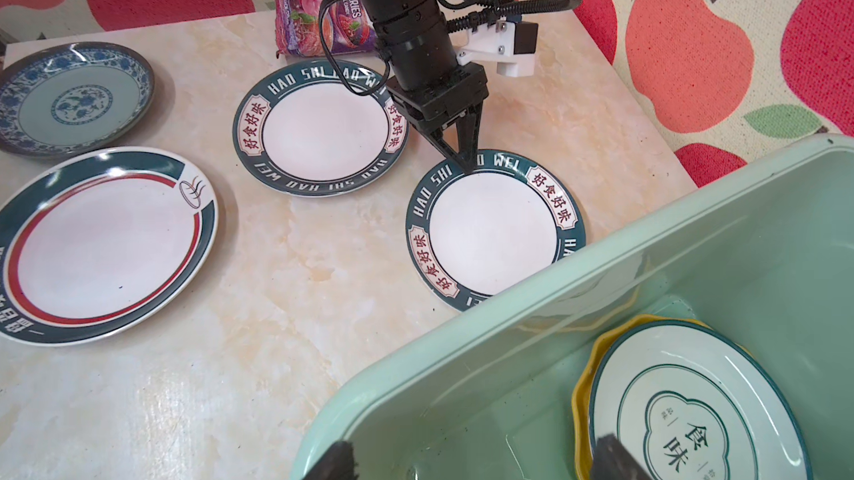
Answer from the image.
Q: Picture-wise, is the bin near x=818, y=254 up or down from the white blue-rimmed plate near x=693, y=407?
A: up
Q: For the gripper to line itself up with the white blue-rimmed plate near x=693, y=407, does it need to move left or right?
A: right
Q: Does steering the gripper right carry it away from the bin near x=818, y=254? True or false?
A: false
